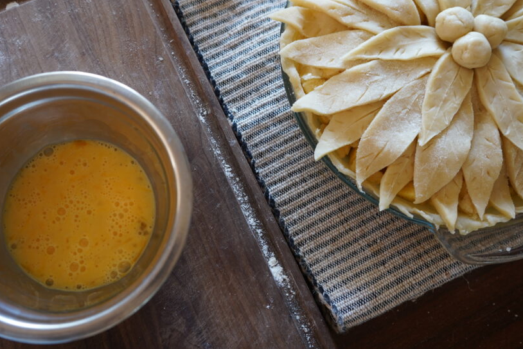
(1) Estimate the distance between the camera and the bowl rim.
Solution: Looks like 40.3 cm.
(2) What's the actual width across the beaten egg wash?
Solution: roughly 9.6 cm
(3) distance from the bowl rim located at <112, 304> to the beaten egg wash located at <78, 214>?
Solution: 7.3 cm or so.
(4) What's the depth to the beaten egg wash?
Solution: Somewhere near 45.4 cm.
